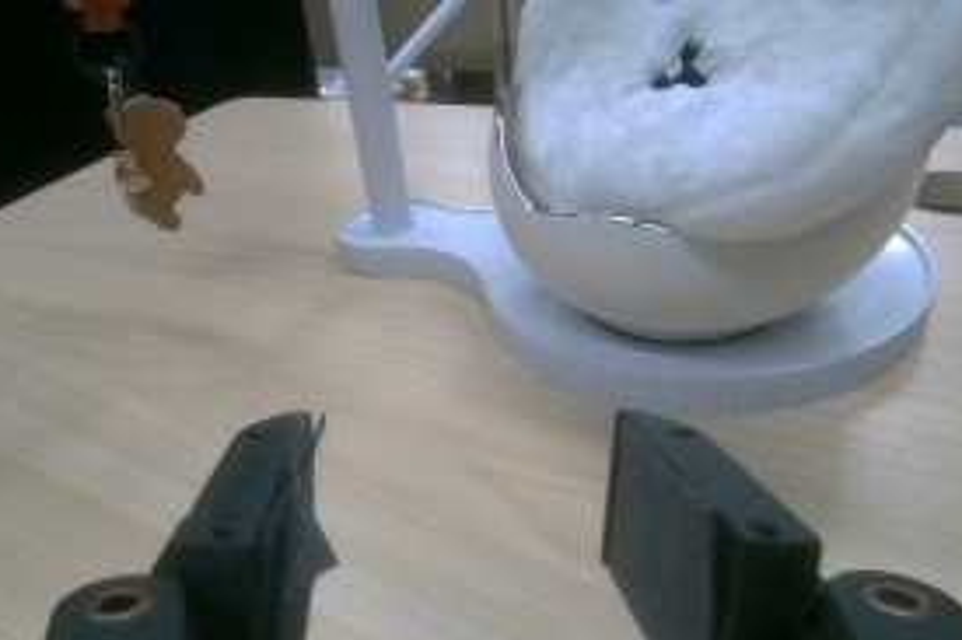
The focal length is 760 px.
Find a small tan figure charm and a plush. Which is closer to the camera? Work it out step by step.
Small tan figure charm: at (155, 173), depth ≈ 30.9 cm
Plush: at (722, 117), depth ≈ 19.3 cm
Depths: 19.3 < 30.9
Closer: plush
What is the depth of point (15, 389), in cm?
33.9
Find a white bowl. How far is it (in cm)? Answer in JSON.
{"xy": [669, 288], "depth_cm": 22.5}
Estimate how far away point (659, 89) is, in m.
0.217
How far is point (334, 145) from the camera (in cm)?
52.8
